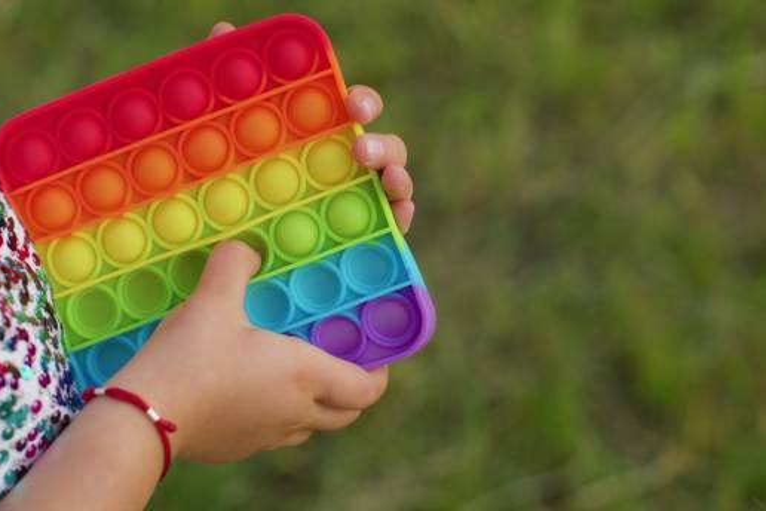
Question: distance the red string bracelet @ (143, 407) and the square silicone toy @ (211, 187)
Answer: 97 millimetres

Question: depth of the square silicone toy @ (211, 187)
Answer: 611 millimetres

Question: Please estimate how far the spot at (334, 324) lies from the spot at (361, 259).
Answer: 26 millimetres

Question: What's the depth to the red string bracelet @ (143, 407)?
Answer: 554 millimetres

Question: I want to know how far the spot at (361, 259) is from the camera.
Answer: 609 millimetres

